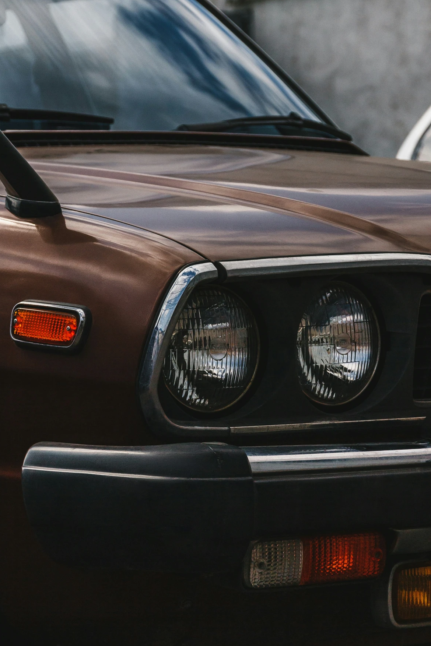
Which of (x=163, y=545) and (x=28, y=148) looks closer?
(x=163, y=545)

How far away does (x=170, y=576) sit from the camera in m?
2.08

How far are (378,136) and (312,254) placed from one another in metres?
9.66

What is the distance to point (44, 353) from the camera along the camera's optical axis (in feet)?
6.87

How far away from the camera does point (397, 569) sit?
2.15 metres

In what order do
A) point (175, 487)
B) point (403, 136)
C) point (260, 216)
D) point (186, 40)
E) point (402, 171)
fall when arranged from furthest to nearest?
point (403, 136) → point (186, 40) → point (402, 171) → point (260, 216) → point (175, 487)

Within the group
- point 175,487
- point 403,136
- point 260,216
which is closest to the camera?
point 175,487

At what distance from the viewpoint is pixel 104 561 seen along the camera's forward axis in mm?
1979

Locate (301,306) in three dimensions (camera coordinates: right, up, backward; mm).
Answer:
(153, 28, -2158)

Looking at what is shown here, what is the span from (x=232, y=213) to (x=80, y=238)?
30 centimetres

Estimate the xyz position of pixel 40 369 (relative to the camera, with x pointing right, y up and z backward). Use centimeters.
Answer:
(-30, -8, -210)

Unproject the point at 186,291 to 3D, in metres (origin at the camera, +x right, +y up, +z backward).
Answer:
(-0.05, 0.05, -2.04)

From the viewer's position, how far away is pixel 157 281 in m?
2.05

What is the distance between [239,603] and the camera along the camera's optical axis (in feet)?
7.07

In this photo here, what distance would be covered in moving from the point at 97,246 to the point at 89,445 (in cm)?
35

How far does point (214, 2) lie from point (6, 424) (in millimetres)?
11129

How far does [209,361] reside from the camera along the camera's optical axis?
2115 millimetres

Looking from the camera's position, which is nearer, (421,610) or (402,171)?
(421,610)

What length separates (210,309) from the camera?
2.13 m

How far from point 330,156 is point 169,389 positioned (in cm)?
136

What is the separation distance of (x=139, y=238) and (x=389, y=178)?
84 cm
